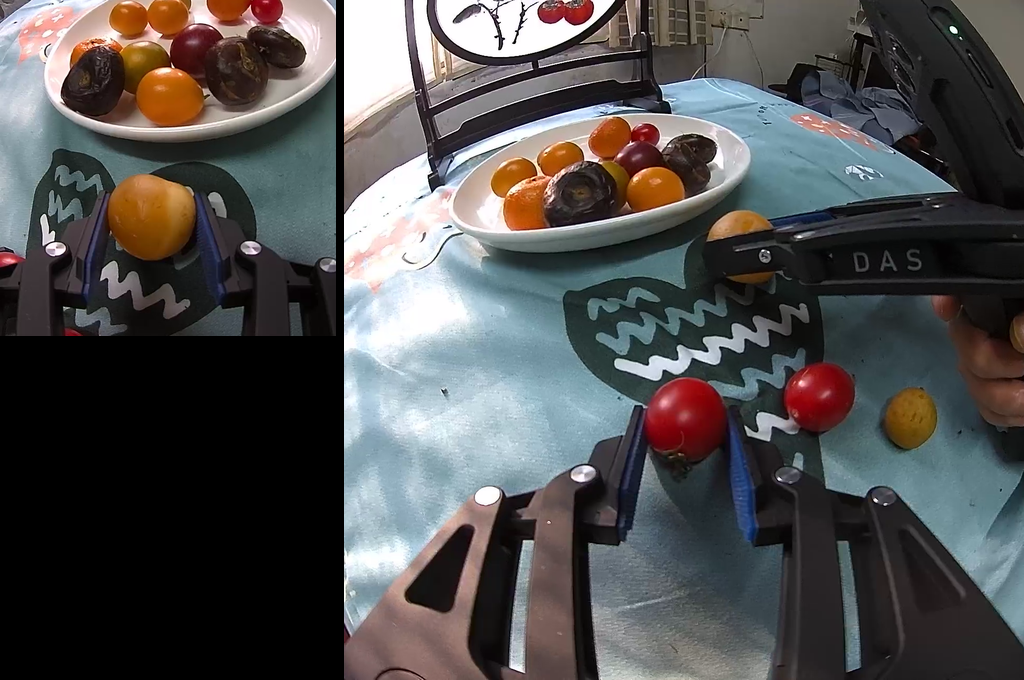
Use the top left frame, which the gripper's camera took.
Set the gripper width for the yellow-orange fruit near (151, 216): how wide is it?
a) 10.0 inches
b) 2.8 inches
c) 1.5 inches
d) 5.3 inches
c
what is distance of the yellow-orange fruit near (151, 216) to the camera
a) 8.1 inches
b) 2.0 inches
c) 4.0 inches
c
